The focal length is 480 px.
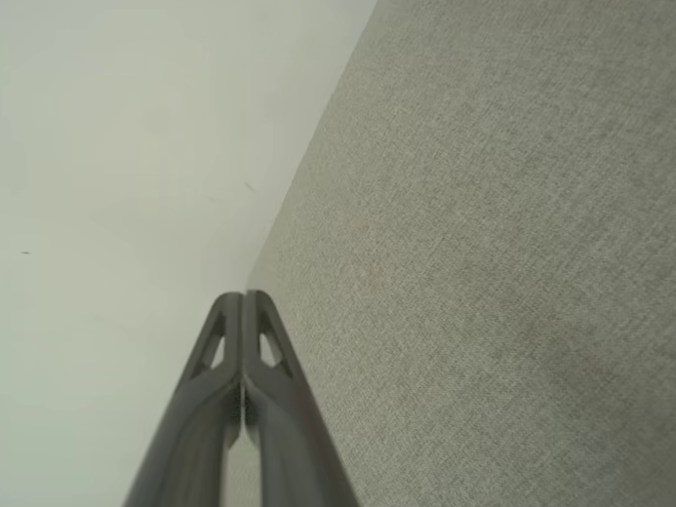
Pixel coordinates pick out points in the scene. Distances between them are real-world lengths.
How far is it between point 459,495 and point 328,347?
122mm

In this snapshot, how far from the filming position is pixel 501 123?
22.4 cm

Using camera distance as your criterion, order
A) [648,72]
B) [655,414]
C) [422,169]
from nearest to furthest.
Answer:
[655,414] < [648,72] < [422,169]

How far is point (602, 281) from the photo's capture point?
0.162m

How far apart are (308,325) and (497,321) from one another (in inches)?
5.91

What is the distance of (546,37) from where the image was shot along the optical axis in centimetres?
22.0

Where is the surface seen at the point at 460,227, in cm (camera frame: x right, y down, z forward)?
(5.3, -1.1, 22.3)

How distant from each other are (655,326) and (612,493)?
0.160ft

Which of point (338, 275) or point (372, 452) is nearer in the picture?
point (372, 452)

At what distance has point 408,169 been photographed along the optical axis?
27.9cm

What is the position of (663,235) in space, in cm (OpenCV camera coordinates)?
(9.3, -0.5, 15.3)

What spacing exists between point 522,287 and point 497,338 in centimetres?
2.1

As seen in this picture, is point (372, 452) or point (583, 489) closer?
point (583, 489)

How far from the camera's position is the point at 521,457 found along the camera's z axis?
164mm

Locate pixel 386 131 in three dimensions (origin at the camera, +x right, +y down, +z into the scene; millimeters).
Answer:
(30, -78, 320)

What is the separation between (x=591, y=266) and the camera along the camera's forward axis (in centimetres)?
16.7

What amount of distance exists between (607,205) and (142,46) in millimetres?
426

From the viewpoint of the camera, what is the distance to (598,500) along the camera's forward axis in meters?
0.143

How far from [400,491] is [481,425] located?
5.0cm

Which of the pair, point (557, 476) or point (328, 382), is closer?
point (557, 476)

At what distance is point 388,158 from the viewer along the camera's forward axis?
0.304m

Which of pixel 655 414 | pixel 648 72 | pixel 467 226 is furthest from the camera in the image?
pixel 467 226

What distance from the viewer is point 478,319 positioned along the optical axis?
197mm
